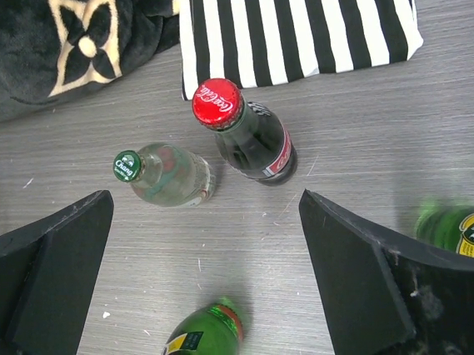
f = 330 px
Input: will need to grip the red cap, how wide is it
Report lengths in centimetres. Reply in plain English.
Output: The red cap measures 2.6 cm across.
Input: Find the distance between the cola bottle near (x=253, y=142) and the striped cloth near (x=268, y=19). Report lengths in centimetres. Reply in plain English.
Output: The distance from the cola bottle near (x=253, y=142) to the striped cloth near (x=268, y=19) is 26.8 cm.
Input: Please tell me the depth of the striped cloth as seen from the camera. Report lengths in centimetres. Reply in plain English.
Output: The range from the camera to the striped cloth is 42.1 cm.
